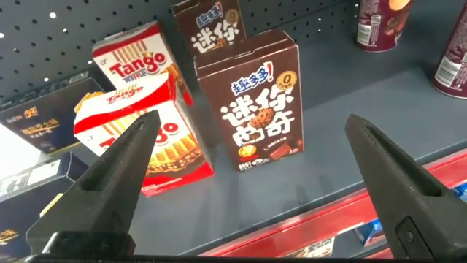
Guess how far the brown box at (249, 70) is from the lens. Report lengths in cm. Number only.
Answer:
20.5
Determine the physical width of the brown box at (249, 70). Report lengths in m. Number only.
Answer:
0.088
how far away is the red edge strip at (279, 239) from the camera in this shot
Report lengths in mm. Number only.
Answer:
262
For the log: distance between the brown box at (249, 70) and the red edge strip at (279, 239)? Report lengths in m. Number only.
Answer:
0.184
